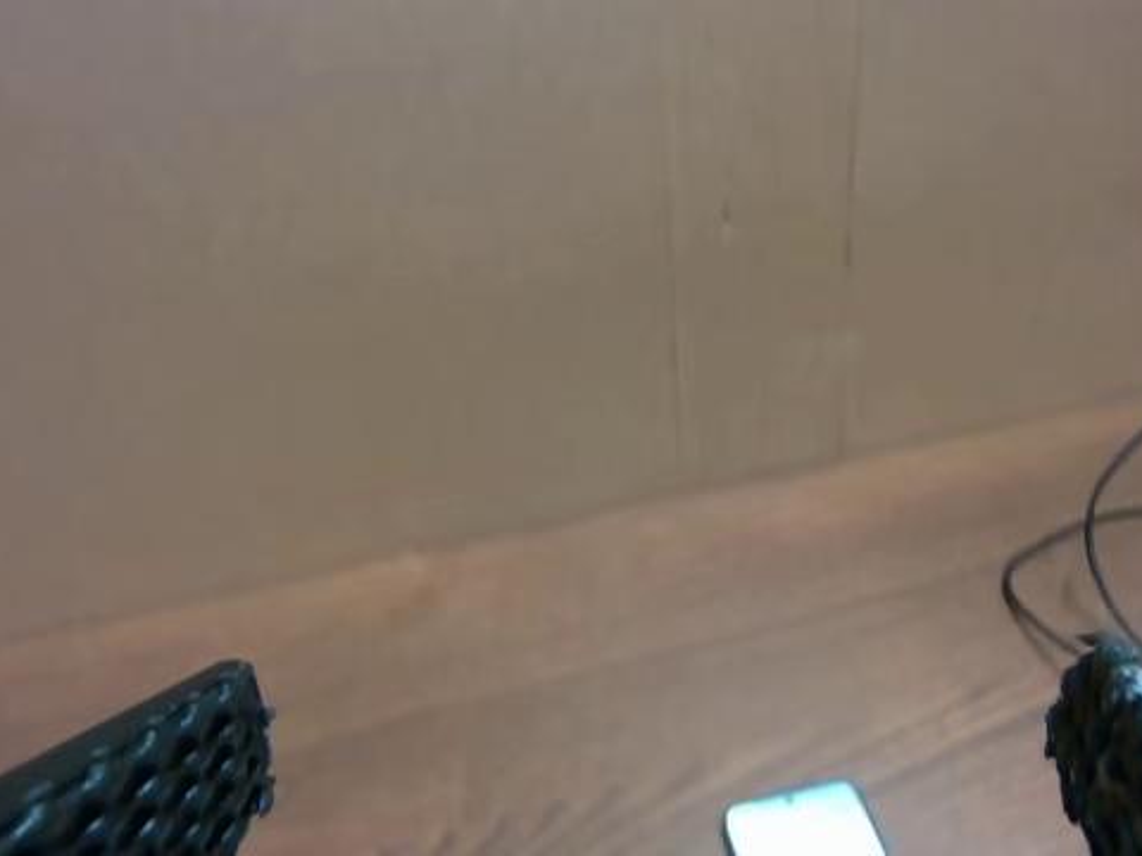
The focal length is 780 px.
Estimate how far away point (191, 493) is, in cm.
57.2
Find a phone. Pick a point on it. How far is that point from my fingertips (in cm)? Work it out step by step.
Where the fingertips would meet: pixel (630, 703), depth ≈ 9.5 cm
Phone: pixel (810, 821), depth ≈ 40.4 cm
Forward = object depth − fingertip depth = 40.4 − 9.5 = 30.9 cm
Right of the fingertips ≈ 9.1 cm
Down from the fingertips ≈ 17.2 cm
Straight-line distance = √(forward² + right² + down²) = √(30.9² + 9.1² + 17.2²) = 36.5 cm
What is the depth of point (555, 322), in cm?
57.6
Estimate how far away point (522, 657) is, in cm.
53.1
